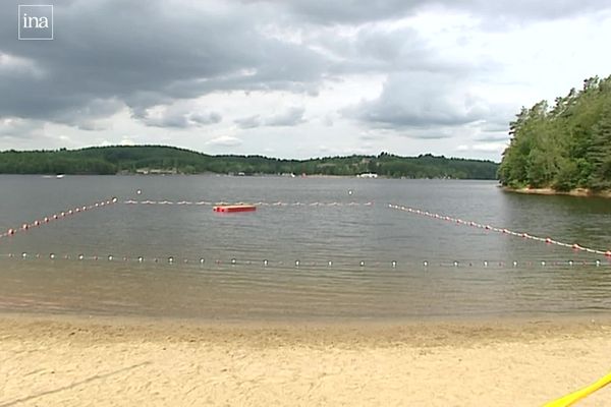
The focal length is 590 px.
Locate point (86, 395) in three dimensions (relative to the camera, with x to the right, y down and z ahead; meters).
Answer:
(-3.04, 2.66, 8.10)

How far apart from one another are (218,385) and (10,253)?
20.3 m

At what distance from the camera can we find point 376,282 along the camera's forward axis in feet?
63.7

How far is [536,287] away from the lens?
1878 centimetres

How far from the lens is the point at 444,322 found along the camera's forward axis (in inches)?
550

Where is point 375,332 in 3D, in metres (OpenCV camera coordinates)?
(1.53, 2.82, 12.82)

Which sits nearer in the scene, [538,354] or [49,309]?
[538,354]

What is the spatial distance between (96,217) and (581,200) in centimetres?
5400

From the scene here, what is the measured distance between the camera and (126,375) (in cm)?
900

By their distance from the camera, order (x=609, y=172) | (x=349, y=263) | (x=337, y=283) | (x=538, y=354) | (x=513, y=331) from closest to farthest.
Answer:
(x=538, y=354) < (x=513, y=331) < (x=337, y=283) < (x=349, y=263) < (x=609, y=172)

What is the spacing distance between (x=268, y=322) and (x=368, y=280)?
6.66 meters

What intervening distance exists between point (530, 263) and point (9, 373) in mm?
20453

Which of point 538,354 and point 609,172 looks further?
point 609,172

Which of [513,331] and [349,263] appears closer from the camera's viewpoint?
[513,331]

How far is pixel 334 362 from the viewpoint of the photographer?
9914mm

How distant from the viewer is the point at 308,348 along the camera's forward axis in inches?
435

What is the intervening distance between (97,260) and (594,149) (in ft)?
238

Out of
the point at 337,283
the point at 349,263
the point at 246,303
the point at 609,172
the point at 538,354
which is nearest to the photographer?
the point at 538,354

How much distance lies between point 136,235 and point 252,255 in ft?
36.0

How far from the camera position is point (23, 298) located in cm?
1630

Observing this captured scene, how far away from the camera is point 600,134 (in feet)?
252

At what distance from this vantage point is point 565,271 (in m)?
21.8

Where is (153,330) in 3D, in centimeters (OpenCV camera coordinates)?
(-332, 276, 1275)
